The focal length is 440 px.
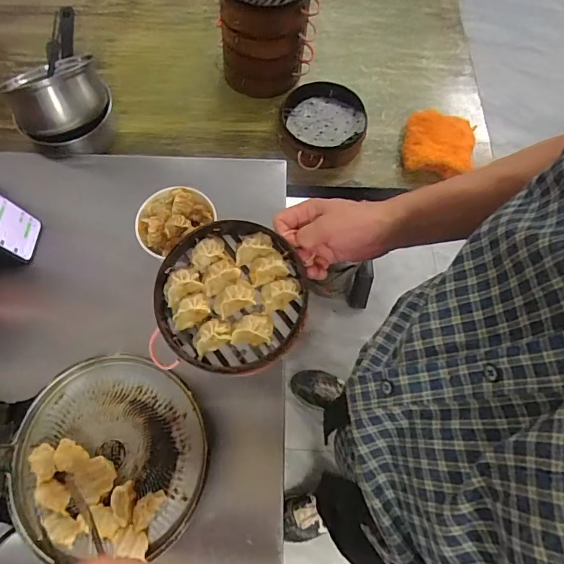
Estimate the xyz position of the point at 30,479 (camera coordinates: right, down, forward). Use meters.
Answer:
(-0.312, 0.243, 0.536)

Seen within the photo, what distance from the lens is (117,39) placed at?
0.97 metres

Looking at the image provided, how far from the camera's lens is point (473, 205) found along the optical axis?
0.48 meters

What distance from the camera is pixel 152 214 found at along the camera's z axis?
62.7 cm

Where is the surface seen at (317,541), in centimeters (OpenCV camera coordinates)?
(9.0, 70.5, 128.5)

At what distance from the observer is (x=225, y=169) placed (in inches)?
30.45

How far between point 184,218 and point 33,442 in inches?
13.94

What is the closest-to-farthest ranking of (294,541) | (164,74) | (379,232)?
(379,232)
(164,74)
(294,541)

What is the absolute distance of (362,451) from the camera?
387mm

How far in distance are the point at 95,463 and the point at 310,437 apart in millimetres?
938

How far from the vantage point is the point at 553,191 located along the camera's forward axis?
31.1 cm

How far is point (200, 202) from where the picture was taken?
0.65m

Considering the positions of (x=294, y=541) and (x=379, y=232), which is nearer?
(x=379, y=232)

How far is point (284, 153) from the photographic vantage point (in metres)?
0.87

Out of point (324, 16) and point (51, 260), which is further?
point (324, 16)

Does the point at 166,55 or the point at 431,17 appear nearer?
the point at 166,55

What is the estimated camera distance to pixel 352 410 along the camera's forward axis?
0.40 metres

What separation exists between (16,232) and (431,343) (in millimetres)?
618

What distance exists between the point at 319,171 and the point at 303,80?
0.23m

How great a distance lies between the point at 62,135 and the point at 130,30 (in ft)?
1.41

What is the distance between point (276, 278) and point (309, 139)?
0.46 metres

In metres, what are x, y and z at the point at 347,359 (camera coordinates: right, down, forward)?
(0.213, 0.254, 1.530)

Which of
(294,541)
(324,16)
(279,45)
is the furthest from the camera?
(294,541)
